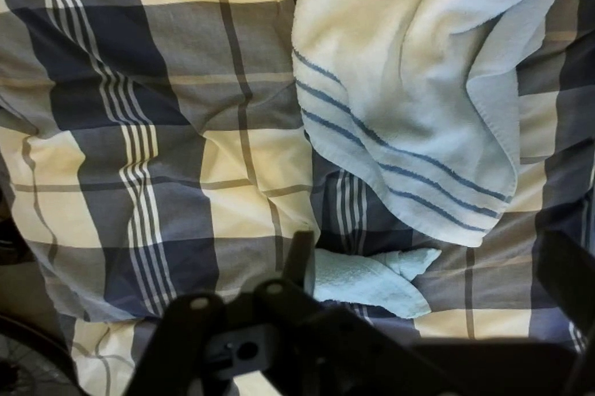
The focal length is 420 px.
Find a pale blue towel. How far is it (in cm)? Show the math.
Location: (410, 47)
Edge pixels: (293, 65), (518, 115)
Span in pixels = √((518 − 293)² + (115 − 65)²) = 230 px
True span ≈ 23.6 cm
Depth = focal length × true span ÷ span in pixels = 420 × 23.6 ÷ 230 = 43.1 cm
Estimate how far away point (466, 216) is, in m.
0.475
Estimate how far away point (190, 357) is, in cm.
8.8
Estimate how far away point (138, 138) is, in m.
0.474
